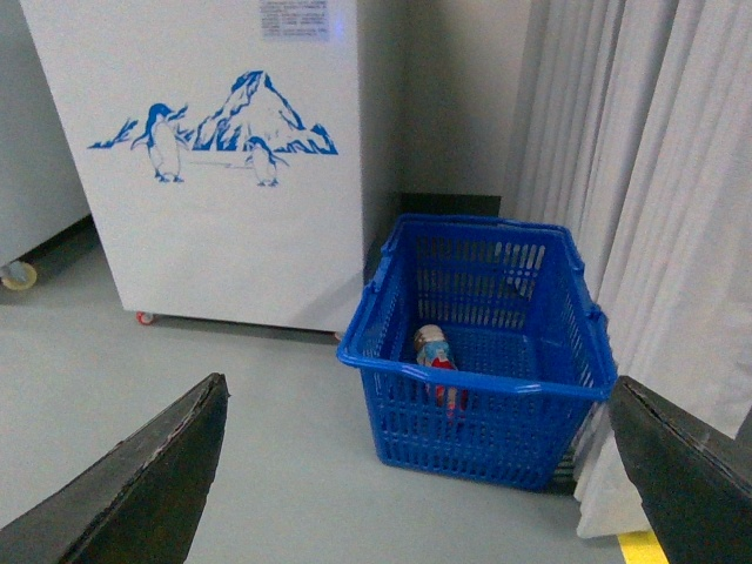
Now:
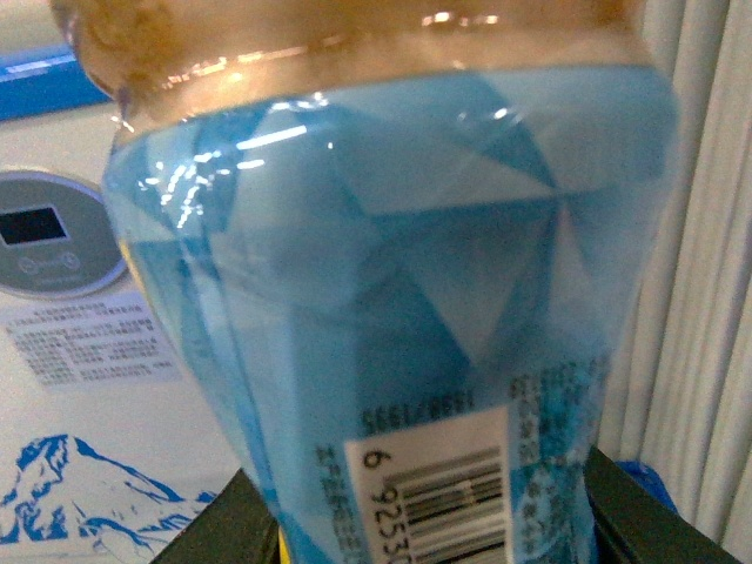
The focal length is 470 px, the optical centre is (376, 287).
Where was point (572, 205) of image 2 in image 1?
out of view
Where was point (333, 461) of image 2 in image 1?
moved
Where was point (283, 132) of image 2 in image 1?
out of view
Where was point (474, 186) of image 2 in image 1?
out of view
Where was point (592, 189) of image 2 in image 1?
out of view
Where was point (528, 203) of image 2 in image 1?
out of view
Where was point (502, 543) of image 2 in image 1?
out of view
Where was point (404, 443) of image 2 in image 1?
out of view
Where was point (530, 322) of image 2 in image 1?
out of view
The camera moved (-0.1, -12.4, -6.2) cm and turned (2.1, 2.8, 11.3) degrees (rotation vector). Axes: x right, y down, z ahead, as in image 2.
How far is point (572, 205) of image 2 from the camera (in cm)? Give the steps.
In image 1: out of view, so can't triangulate
Estimated depth ≈ 6.5 cm
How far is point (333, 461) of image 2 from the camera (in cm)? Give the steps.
In image 1: it moved, so can't triangulate
Estimated depth ≈ 6.0 cm
